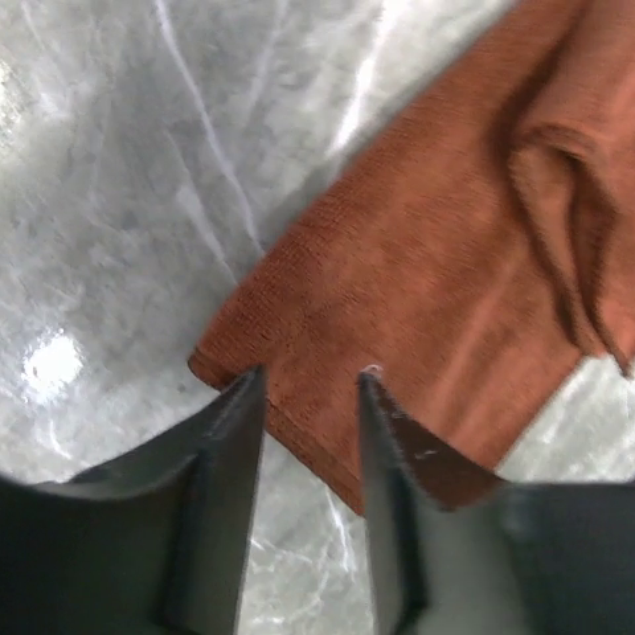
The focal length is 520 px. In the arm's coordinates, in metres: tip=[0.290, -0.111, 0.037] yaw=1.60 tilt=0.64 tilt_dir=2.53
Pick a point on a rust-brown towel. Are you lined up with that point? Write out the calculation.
Rust-brown towel: pixel (540, 214)
Spot straight below the gripper: (289, 356)
Error right in the picture ≈ 0.091 m
Error up in the picture ≈ 0.040 m
Picture right, in the arm's axes = (cos(yaw), sin(yaw)) = (cos(1.60), sin(1.60)) = (-0.029, 1.000)
Picture up, in the arm's axes = (-sin(yaw), cos(yaw)) = (-1.000, -0.029)
Move = error right × picture right + error up × picture up = 0.091 × (-0.029, 1.000) + 0.040 × (-1.000, -0.029) = (-0.043, 0.090) m
New position = tip + move = (0.290, -0.111) + (-0.043, 0.090) = (0.247, -0.021) m
Distance to move = √((-0.043)² + 0.090²) = 0.100 m
Lined up (within 0.02 m)? 0.100 ≥ 0.02, so no
